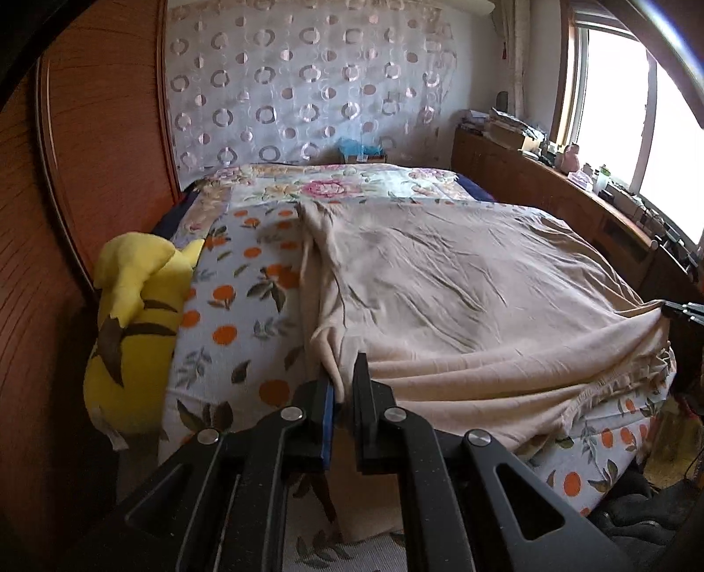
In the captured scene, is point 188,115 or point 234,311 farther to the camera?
point 188,115

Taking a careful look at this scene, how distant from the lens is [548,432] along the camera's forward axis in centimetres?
11.5

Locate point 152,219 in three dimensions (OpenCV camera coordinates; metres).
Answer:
(-0.683, -0.275, 0.761)

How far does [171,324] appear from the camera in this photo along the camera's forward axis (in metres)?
0.32

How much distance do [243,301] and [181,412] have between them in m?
0.11

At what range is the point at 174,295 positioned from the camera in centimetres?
36.2

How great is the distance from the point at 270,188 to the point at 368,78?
4.135 ft

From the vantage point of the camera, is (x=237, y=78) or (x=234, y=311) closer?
(x=234, y=311)

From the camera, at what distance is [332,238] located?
269 mm

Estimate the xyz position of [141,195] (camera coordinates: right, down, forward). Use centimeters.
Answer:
(-67.5, -33.9, 66.9)

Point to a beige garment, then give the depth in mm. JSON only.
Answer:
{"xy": [462, 282], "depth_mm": 244}

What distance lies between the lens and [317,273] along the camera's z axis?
0.24 meters

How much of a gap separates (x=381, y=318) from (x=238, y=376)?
0.362 feet

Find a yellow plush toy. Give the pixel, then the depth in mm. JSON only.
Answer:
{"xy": [132, 326], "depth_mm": 281}

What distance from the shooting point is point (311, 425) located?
0.243 ft

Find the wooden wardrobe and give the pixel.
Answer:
[88, 154]

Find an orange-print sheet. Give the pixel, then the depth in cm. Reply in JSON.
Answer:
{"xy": [233, 321], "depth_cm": 20.3}

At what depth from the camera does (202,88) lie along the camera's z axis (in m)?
1.23

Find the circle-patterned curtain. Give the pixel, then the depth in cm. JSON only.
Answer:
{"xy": [308, 88], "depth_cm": 143.2}

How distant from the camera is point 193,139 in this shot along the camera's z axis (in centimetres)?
145.9

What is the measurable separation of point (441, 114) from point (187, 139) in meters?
1.90

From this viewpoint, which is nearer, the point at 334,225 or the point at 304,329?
the point at 304,329

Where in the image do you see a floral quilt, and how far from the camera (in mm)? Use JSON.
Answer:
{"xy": [335, 187], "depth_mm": 1040}
